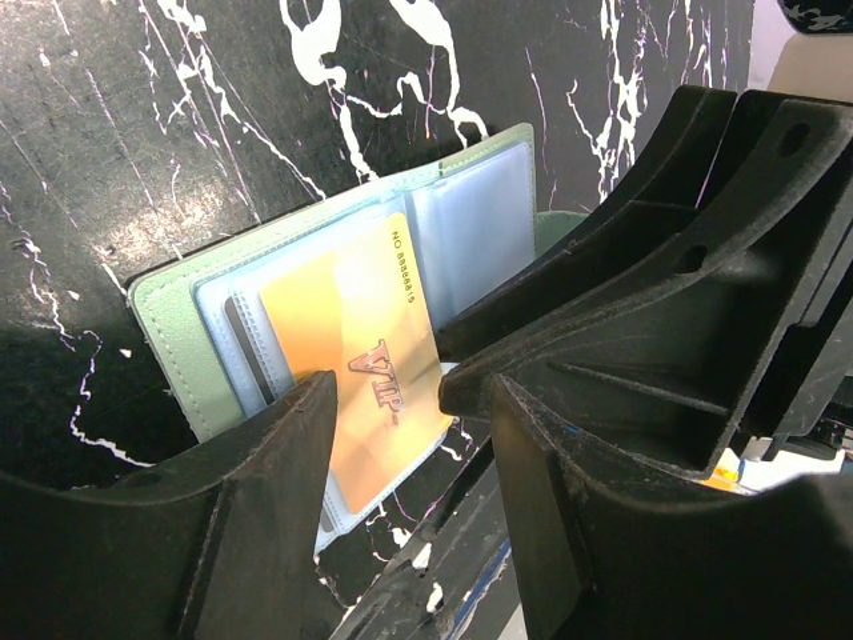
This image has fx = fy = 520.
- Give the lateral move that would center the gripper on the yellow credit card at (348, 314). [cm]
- Around 1.8 centimetres left.
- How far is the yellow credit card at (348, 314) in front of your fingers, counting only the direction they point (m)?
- About 0.019 metres.
